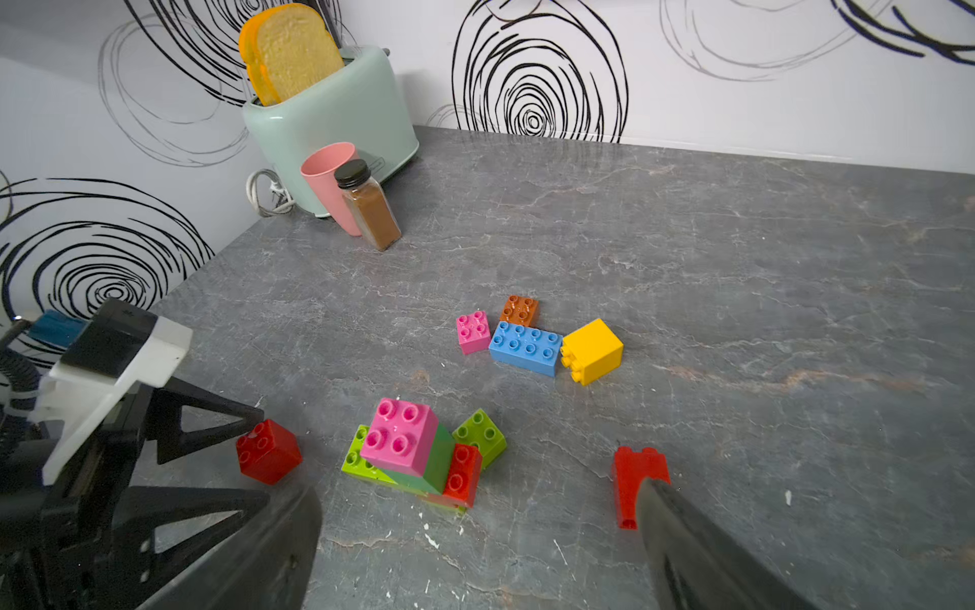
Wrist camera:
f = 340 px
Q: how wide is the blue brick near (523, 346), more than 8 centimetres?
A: Nope.
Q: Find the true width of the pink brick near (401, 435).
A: 3.6 centimetres.
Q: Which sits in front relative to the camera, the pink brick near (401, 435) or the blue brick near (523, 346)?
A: The pink brick.
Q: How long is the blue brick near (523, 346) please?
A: 6.4 centimetres.
